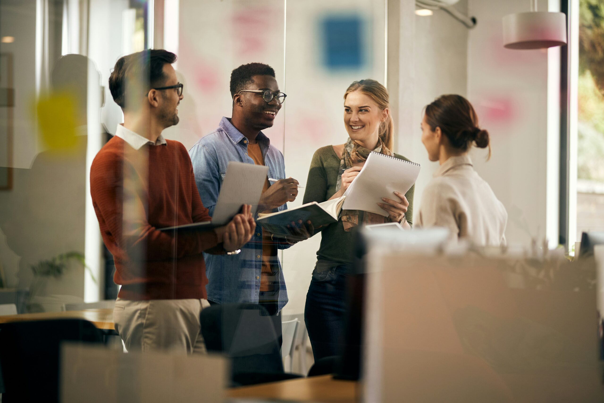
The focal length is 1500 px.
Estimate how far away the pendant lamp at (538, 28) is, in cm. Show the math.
Edge pixels: (502, 31), (566, 29)
True size ≈ 22.0 cm
Size in the image = sqrt((566 - 502)^2 + (31 - 29)^2) = 64 px
Distance from the camera = focal length * true size / size in the image = 1500 * 22.0 / 64 = 515.6 cm
